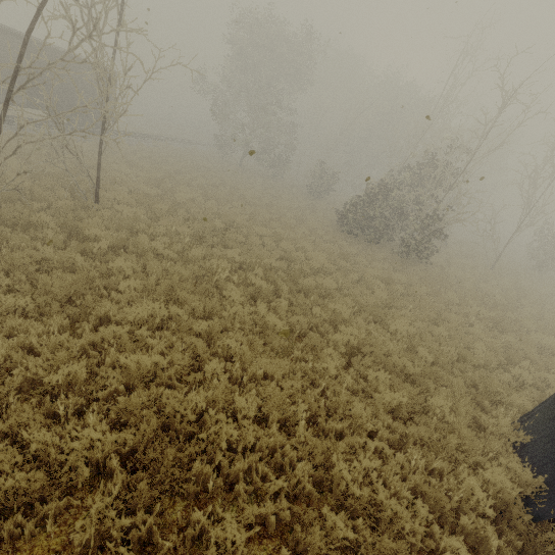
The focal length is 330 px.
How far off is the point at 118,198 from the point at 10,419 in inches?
434

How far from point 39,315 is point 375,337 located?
7772mm

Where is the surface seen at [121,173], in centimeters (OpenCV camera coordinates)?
(-806, -535, 1653)

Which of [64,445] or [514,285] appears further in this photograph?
[514,285]

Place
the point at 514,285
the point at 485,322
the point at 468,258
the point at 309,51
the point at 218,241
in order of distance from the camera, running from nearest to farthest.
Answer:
the point at 218,241 < the point at 485,322 < the point at 514,285 < the point at 468,258 < the point at 309,51

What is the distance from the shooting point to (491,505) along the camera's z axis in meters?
5.37

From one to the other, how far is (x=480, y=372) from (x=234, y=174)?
2401 centimetres

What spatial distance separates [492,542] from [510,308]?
13.9m

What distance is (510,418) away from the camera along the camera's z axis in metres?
7.46

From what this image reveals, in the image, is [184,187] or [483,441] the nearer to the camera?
[483,441]

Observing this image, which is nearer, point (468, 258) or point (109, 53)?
point (468, 258)

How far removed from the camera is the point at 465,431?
20.1ft

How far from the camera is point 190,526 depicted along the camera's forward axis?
3.52 metres

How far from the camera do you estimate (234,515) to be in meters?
3.82

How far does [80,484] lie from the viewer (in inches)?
144

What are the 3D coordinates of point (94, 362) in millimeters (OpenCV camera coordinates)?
(-3190, 1481, 5485)

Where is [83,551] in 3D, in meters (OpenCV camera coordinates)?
(-2.08, 2.92, 3.33)

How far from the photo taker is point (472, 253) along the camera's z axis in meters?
27.4

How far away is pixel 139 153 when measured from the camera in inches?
944

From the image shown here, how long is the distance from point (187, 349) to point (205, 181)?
17840 millimetres

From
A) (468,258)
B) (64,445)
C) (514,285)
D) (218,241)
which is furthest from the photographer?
(468,258)

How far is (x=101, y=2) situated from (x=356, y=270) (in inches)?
498

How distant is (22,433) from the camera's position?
3.61 metres
